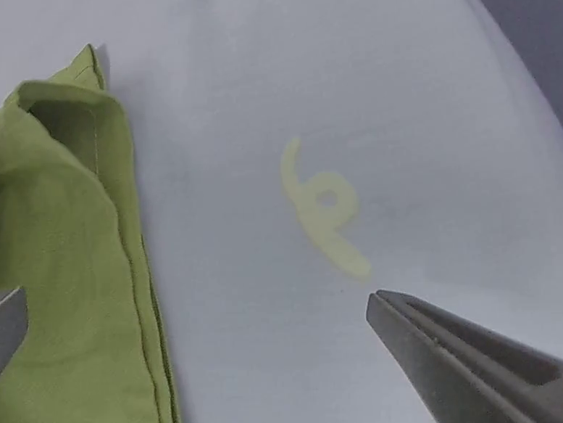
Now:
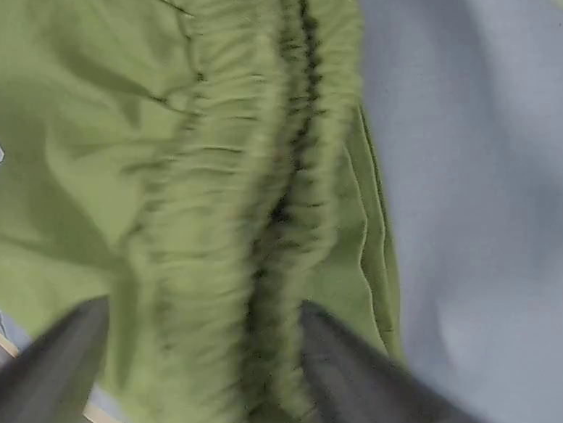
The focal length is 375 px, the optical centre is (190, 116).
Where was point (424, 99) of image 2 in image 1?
[217, 343]
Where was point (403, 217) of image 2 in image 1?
out of view
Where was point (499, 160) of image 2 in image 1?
[280, 404]
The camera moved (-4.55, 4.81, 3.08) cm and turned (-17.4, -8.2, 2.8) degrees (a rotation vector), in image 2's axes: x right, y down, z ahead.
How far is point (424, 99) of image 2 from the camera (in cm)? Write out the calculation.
Same point in image 1: (217, 343)
Lens distortion: too large to triangulate
Estimated depth: about 11.3 cm
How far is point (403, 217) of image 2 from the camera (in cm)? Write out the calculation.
Same point in image 1: out of view, so can't triangulate
Estimated depth: about 11.8 cm
